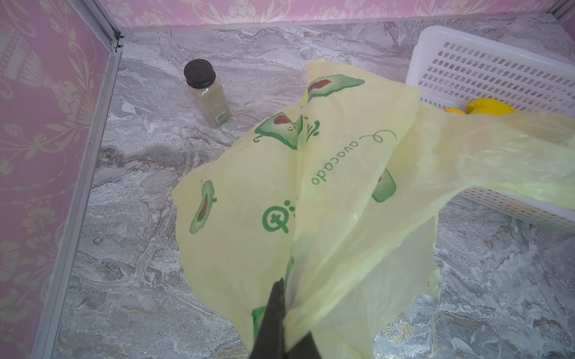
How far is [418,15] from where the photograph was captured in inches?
21.43

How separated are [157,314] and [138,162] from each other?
233mm

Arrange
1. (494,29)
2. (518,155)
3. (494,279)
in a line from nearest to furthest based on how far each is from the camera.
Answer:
1. (518,155)
2. (494,279)
3. (494,29)

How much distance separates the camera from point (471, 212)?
0.350 meters

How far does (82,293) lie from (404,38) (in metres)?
0.778

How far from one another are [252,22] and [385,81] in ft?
1.597

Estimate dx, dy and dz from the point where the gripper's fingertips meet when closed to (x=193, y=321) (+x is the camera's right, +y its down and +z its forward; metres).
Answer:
(-0.127, 0.139, 0.187)

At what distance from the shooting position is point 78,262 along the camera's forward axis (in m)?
0.302

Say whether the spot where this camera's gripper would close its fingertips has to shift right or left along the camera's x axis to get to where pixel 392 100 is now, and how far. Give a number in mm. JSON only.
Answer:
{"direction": "right", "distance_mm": 79}

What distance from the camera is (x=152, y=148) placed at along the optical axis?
0.369 meters

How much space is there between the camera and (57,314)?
279mm

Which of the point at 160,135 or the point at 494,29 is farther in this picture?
the point at 494,29

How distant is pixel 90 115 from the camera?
0.436m

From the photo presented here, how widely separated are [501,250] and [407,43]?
0.447 meters

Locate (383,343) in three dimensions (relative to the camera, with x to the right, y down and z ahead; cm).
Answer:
(13.7, 21.8, 28.1)

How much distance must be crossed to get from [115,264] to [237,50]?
0.449 metres

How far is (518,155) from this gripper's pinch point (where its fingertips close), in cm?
15.3

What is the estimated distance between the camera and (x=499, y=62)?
14.31 inches

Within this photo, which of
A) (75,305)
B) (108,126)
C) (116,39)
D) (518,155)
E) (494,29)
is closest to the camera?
(518,155)

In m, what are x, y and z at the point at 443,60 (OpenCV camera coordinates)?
(0.302, -0.207, 0.385)

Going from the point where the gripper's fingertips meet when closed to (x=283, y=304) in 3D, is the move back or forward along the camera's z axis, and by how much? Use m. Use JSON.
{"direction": "back", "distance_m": 0.017}

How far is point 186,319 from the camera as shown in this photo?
282 millimetres

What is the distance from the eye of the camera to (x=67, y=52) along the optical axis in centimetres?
39.4

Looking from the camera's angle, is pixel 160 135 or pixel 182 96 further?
pixel 182 96

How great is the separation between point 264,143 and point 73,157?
0.465 meters

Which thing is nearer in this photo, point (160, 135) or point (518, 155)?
point (518, 155)

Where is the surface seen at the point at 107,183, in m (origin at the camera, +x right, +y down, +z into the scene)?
(-0.305, 0.011, 0.344)
